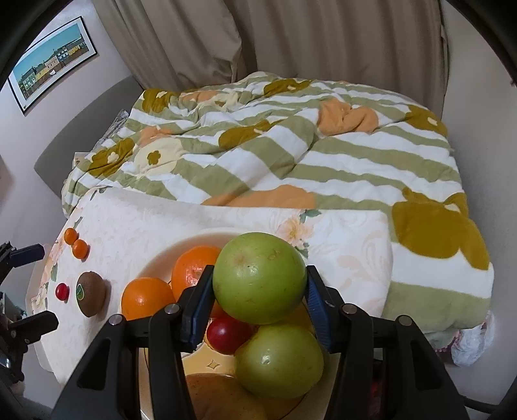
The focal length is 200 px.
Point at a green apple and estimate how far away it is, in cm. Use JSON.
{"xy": [259, 278], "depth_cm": 8.7}
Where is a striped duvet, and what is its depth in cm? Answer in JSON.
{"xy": [291, 145], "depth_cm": 50.7}
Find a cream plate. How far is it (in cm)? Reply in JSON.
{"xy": [168, 255], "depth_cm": 17.2}
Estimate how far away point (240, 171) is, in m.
0.457
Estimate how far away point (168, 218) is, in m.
0.246
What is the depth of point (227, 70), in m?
0.992
